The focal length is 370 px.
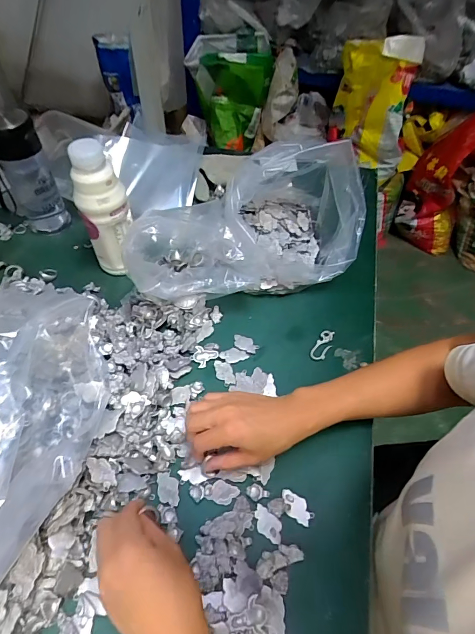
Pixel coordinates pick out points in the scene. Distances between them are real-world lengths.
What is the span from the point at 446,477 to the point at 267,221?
1.404 ft

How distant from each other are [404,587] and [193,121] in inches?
69.48

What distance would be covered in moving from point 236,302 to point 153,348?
143 mm

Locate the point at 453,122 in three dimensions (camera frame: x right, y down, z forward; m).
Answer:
(0.900, -0.812, 1.550)

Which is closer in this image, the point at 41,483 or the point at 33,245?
the point at 41,483

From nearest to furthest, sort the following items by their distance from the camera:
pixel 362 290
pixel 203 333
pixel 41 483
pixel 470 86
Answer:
pixel 41 483
pixel 203 333
pixel 362 290
pixel 470 86

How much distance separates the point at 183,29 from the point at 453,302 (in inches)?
60.34

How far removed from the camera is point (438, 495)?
9.93 inches

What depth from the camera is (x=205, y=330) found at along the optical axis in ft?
1.698

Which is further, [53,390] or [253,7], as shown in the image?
[253,7]

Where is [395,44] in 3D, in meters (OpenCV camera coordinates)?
(0.512, -0.881, 1.201)

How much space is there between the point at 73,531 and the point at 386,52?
4.967ft

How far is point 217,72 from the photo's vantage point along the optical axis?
149.2cm

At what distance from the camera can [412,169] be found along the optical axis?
165.2 centimetres

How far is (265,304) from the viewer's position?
0.556 metres

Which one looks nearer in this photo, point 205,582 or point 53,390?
point 205,582

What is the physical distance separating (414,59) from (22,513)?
163.4cm

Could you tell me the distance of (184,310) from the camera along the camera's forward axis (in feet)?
1.764

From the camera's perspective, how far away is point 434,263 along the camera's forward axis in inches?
64.82

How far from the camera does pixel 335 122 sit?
5.010 feet

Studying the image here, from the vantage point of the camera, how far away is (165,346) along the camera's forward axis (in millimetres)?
487

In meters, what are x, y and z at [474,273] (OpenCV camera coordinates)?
(1.002, -0.183, 1.568)

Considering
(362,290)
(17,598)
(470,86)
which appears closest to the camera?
(17,598)
